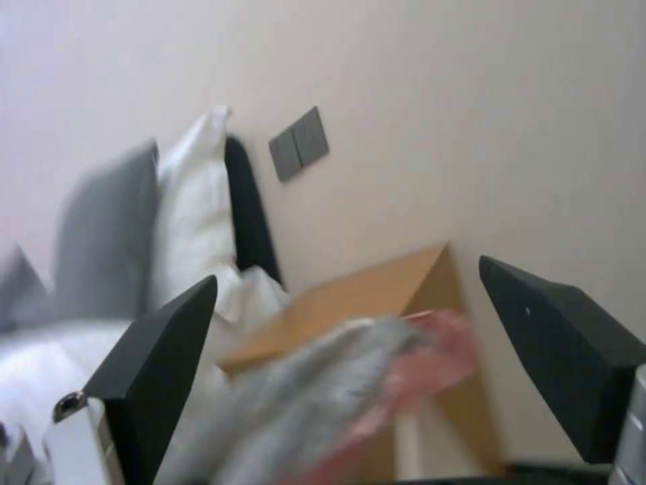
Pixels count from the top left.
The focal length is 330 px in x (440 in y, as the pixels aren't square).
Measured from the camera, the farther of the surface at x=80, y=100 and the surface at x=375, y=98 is the surface at x=80, y=100.
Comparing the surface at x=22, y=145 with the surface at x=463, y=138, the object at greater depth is the surface at x=22, y=145.
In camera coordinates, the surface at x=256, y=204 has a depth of 95.9 cm.
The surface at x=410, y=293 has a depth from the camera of 50.2 cm.
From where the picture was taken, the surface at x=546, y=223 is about 60.5 cm away.
